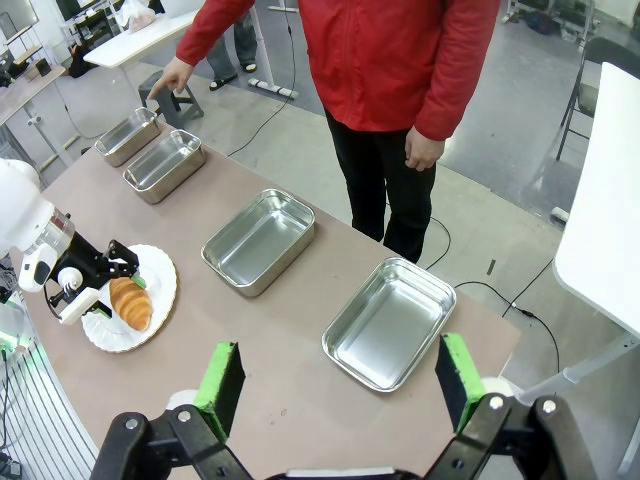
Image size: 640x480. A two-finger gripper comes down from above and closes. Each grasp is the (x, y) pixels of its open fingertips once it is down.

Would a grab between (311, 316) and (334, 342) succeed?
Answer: No

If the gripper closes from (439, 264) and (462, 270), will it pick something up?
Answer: No

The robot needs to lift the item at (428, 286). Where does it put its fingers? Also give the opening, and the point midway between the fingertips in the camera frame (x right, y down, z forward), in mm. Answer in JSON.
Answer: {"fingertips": [[355, 282], [378, 306]], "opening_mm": 54, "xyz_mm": [70, 71, 542]}

